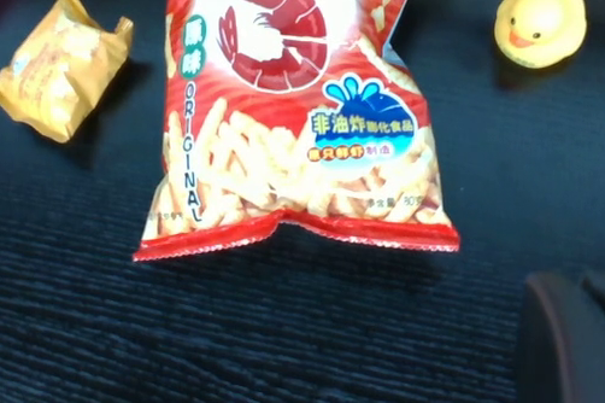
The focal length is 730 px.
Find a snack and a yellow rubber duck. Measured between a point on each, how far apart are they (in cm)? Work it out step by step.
Snack: pixel (56, 80), depth ~ 41.3 cm
Yellow rubber duck: pixel (540, 29), depth ~ 38.8 cm
Difference across the image ~ 26.5 cm
Depth difference = 41.3 - 38.8 = 2.5 cm
Straight-line distance = sqrt(difference across the image**2 + depth difference**2) = sqrt(26.5**2 + 2.5**2) = 26.6 cm
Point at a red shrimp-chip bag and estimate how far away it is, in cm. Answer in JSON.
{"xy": [297, 116], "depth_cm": 34.8}
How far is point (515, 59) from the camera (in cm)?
41.0
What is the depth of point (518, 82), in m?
0.41
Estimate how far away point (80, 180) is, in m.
0.42
